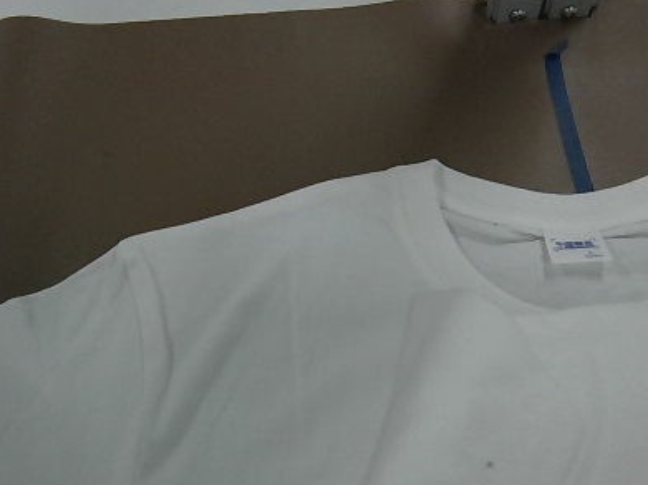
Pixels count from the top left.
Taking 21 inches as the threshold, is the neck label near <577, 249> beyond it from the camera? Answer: No.
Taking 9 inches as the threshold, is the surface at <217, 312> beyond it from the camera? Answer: Yes.
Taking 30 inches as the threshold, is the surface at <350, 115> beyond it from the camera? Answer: No.
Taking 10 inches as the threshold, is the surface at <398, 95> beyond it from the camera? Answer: Yes.
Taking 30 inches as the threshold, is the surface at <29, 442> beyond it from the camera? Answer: No.
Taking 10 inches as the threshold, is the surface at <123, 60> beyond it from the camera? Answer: Yes.
